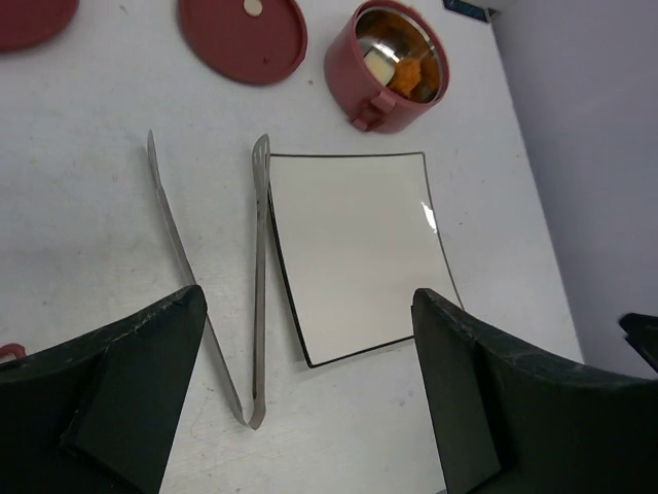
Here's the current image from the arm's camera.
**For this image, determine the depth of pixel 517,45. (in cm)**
Approx. 71.2 cm

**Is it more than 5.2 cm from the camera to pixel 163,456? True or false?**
True

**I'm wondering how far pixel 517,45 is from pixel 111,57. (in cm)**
Approx. 66.7 cm

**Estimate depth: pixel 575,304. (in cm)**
Approx. 65.2 cm

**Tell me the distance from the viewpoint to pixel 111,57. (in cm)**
Approx. 37.9 cm

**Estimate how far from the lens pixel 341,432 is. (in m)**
Approx. 0.398 m

